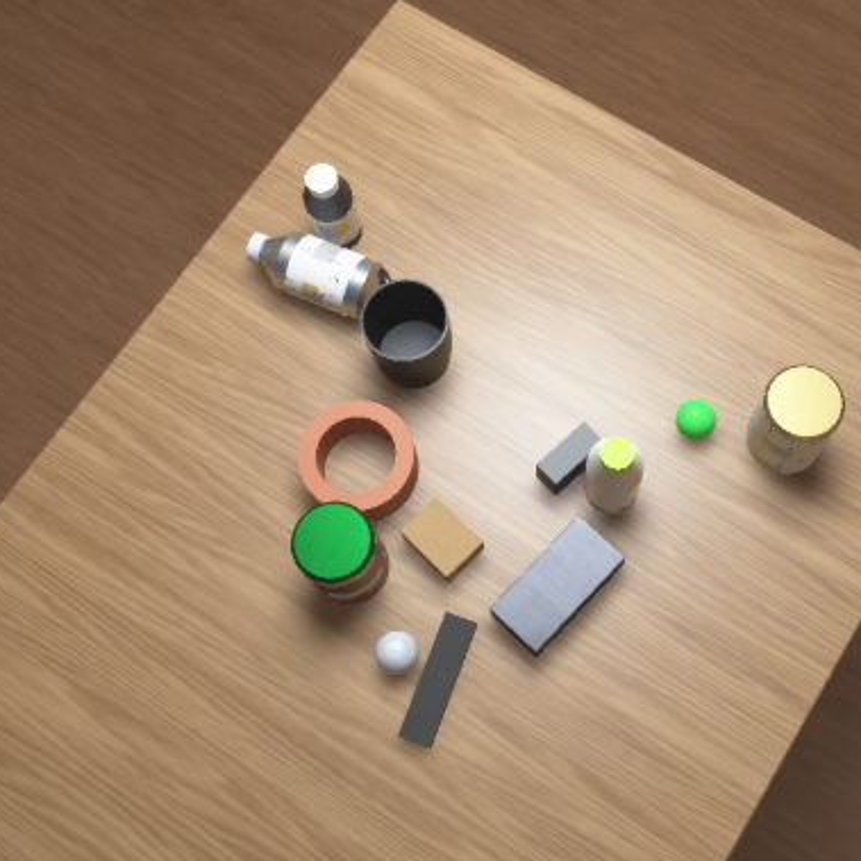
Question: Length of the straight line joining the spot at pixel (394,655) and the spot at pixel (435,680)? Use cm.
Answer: Roughly 5 centimeters

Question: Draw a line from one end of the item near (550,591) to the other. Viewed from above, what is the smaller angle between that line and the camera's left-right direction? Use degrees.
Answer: Roughly 45 degrees

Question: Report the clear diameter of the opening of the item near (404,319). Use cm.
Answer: Roughly 8 centimeters

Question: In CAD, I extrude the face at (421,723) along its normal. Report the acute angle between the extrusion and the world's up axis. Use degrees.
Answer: Roughly 1 degree

